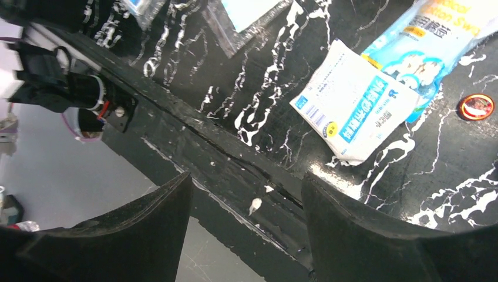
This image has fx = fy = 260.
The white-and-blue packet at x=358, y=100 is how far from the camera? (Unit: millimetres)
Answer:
268 mm.
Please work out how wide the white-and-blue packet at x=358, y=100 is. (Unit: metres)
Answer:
0.105 m.
